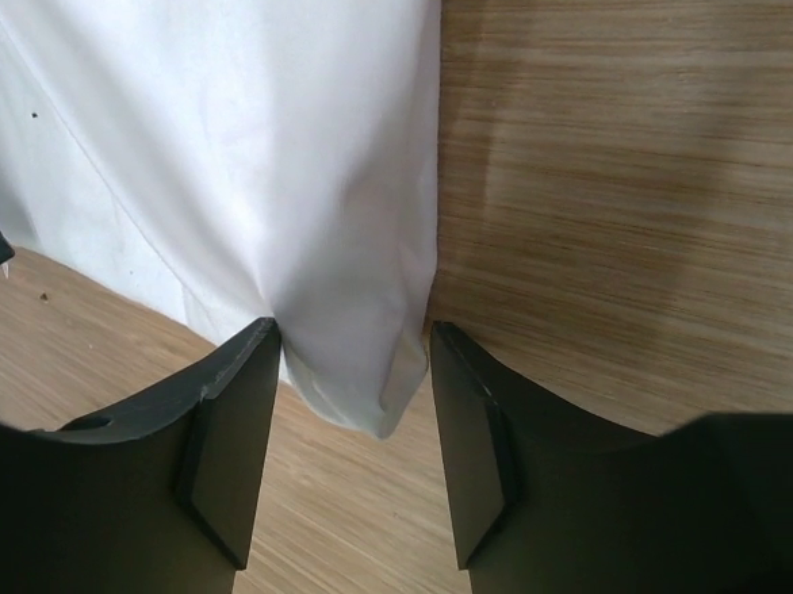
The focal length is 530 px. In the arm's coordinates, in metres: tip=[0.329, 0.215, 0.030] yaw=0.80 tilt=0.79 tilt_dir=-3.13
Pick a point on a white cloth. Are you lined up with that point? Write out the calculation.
White cloth: pixel (205, 119)
Going straight down, the gripper lands at: (352, 332)
Error right in the image ~ -0.048 m
Error up in the image ~ 0.057 m
Image right, in the arm's axes = (cos(yaw), sin(yaw)) = (cos(0.80), sin(0.80)) = (0.697, 0.717)
Image up, in the arm's axes = (-sin(yaw), cos(yaw)) = (-0.717, 0.697)
Move = error right * image right + error up * image up = -0.048 * (0.697, 0.717) + 0.057 * (-0.717, 0.697) = (-0.074, 0.005) m
New position = tip + move = (0.329, 0.215) + (-0.074, 0.005) = (0.255, 0.220) m
Distance to move = sqrt((-0.074)**2 + 0.005**2) = 0.074 m
Lined up (within 0.02 m)? 0.074 >= 0.02, so no
